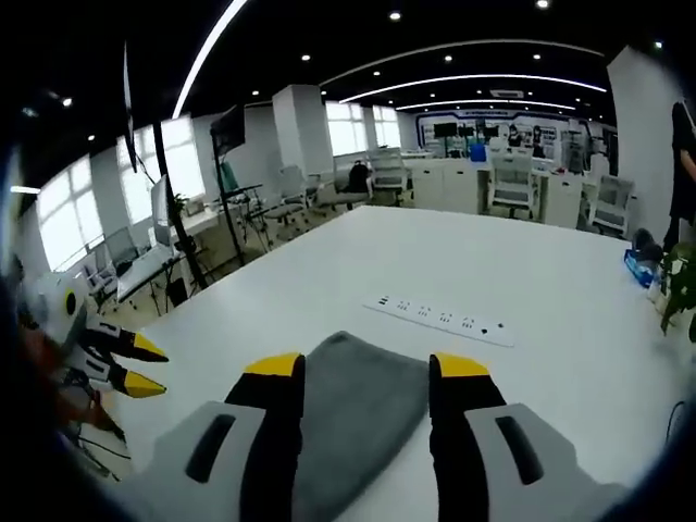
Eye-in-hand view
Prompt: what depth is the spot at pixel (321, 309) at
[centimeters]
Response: about 44.9 centimeters

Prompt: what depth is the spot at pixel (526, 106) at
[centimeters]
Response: about 397.3 centimeters

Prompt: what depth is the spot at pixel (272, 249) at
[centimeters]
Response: about 283.6 centimeters

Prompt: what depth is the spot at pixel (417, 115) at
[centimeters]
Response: about 618.1 centimeters

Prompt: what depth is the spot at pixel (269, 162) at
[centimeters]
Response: about 454.7 centimeters

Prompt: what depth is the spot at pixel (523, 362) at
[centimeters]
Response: about 24.8 centimeters

